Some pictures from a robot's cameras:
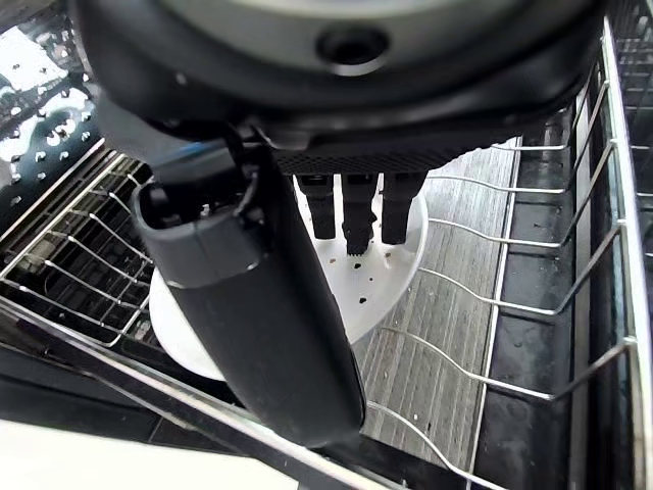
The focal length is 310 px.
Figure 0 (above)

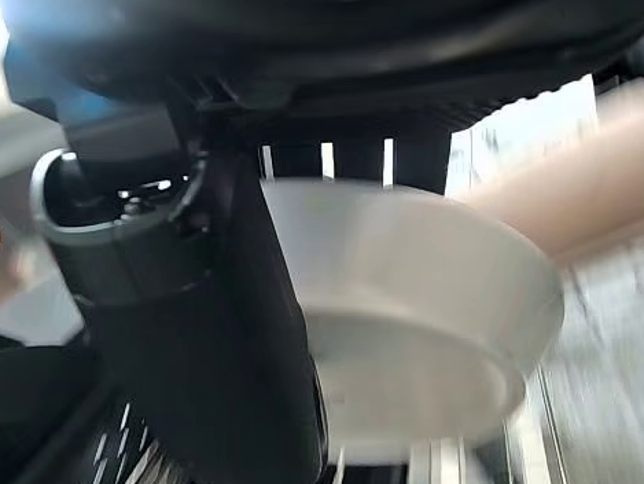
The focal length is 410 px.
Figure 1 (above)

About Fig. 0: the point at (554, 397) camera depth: 16 cm
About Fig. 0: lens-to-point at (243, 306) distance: 6 cm
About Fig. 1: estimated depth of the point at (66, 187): 6 cm
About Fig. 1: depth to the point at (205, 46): 5 cm
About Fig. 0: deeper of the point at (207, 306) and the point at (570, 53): the point at (207, 306)
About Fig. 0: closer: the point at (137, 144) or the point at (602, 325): the point at (137, 144)
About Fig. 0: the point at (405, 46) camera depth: 4 cm
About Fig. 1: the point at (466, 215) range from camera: 11 cm
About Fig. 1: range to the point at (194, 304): 6 cm
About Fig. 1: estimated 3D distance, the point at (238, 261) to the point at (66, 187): 3 cm
